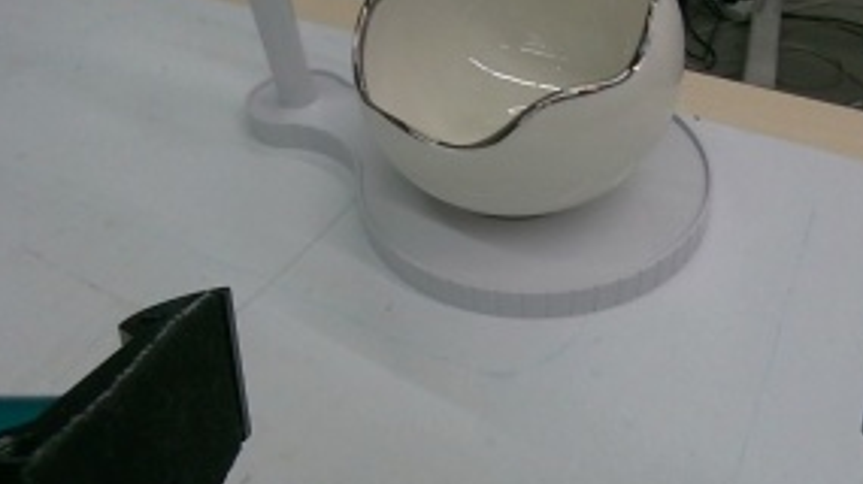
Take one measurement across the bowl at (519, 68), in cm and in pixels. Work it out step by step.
Actual size ≈ 12.7 cm
Edges: (355, 71), (679, 71)
Size in the image = 679 − 355 = 324 px
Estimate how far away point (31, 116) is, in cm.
38.8
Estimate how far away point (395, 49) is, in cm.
28.7
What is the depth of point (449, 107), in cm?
31.5
